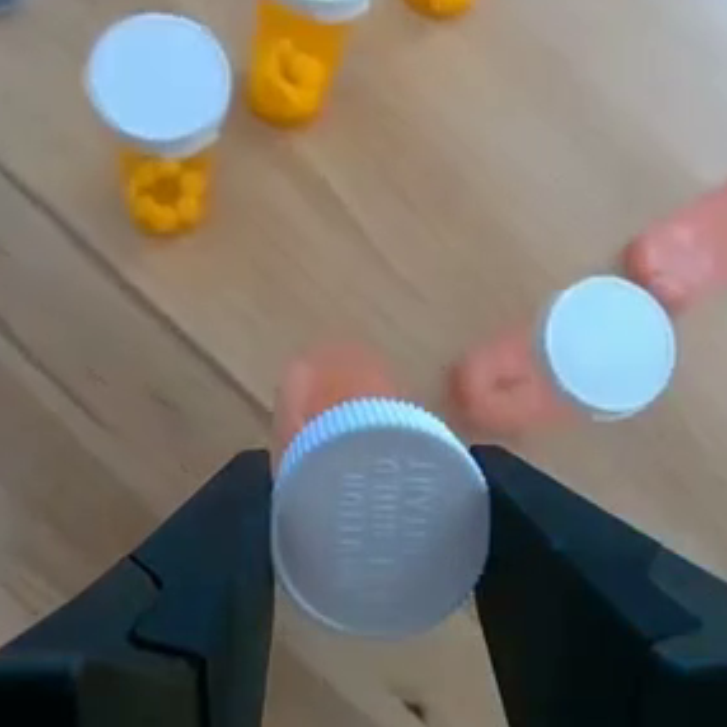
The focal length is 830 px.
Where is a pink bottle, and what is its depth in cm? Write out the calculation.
Position in the image: (573, 367)
Edge pixels: (537, 323), (597, 417)
Apparent size = sqrt((597 - 537)^2 + (417 - 323)^2) = 112 px
Real size: about 2.0 cm
Depth = focal length * real size / apparent size = 830 * 2.0 / 112 = 14.8 cm
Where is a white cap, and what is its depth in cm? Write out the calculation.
Position in the image: (380, 504)
Edge pixels: (381, 400), (381, 636)
Apparent size = 636 - 400 = 236 px
Real size: about 2.7 cm
Depth = focal length * real size / apparent size = 830 * 2.7 / 236 = 9.5 cm
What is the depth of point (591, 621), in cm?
6.8
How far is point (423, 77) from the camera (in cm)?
22.0
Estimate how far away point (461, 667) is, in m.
0.335
